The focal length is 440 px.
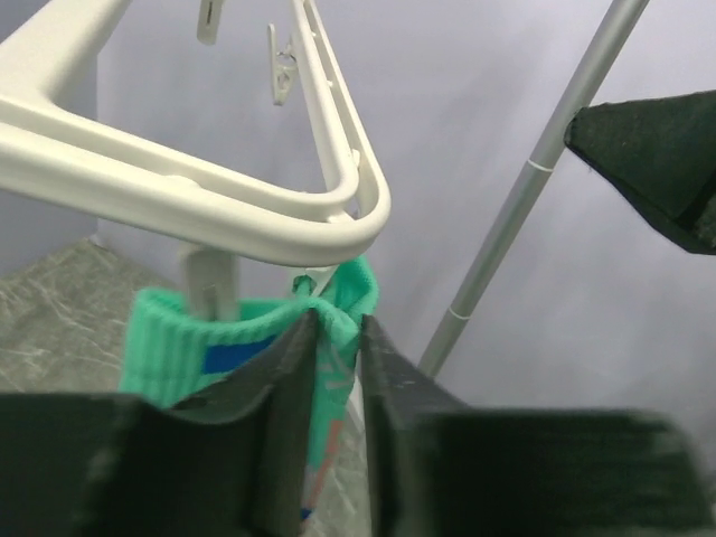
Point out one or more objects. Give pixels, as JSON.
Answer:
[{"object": "cuff", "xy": [337, 317]}]

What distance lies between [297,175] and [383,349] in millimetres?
502

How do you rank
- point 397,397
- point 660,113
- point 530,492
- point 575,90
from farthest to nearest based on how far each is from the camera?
point 575,90 → point 660,113 → point 397,397 → point 530,492

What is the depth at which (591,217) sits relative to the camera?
1.609 ft

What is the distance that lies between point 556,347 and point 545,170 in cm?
32.3

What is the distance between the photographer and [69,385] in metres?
0.506

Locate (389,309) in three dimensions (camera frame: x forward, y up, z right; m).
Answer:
(0.634, -0.055, 0.048)

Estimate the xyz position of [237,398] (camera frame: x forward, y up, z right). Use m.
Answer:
(0.077, -0.023, -0.021)

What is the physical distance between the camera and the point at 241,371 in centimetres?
9.4

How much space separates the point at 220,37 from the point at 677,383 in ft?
2.341

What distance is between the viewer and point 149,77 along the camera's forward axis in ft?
1.916

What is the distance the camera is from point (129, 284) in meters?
0.665

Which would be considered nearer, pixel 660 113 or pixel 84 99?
pixel 660 113

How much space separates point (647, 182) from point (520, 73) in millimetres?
351

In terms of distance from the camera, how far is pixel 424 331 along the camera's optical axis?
0.632 metres

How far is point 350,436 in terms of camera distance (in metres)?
0.576

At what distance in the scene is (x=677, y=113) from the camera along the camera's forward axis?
161mm

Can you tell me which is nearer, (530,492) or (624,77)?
(530,492)
